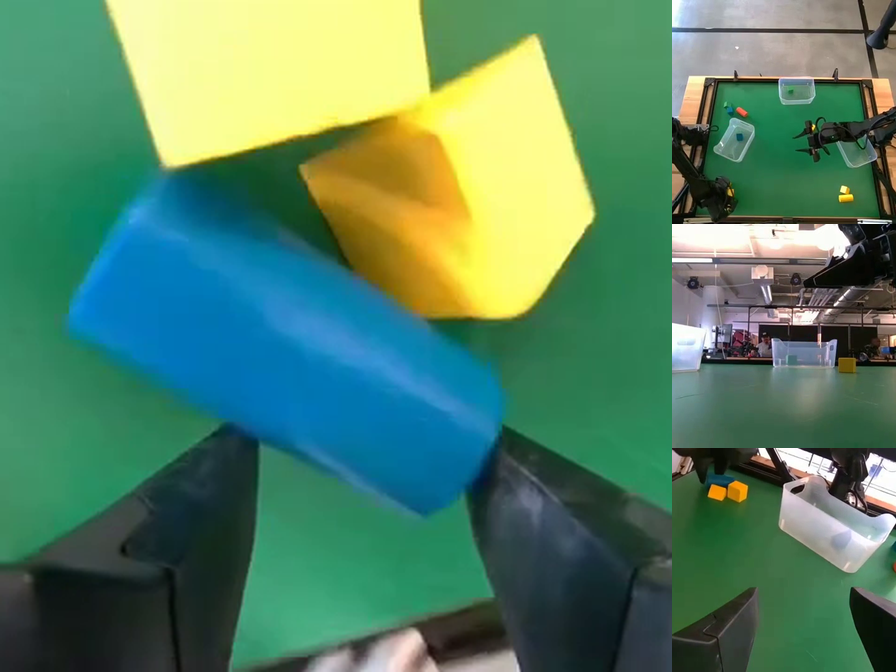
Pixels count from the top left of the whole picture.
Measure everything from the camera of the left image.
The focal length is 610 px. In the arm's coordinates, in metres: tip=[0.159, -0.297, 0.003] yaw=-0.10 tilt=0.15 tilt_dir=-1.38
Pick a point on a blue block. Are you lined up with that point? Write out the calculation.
Blue block: pixel (290, 368)
Spot straight below the gripper: (368, 447)
Offset right in the picture ≈ -0.014 m
Offset up in the picture ≈ 0.027 m
Picture right, in the arm's axes = (cos(yaw), sin(yaw)) = (cos(-0.10), sin(-0.10)) = (0.995, -0.100)
Picture up, in the arm's axes = (-sin(yaw), cos(yaw)) = (0.100, 0.995)
Move = offset right * picture right + offset up * picture up = -0.014 * (0.995, -0.100) + 0.027 * (0.100, 0.995) = (-0.011, 0.028) m
New position = tip + move = (0.159, -0.297) + (-0.011, 0.028) = (0.148, -0.269) m
Length of the move = sqrt((-0.011)^2 + 0.028^2) = 0.030 m
Lined up (within 0.02 m)? 0.030 >= 0.02, so no
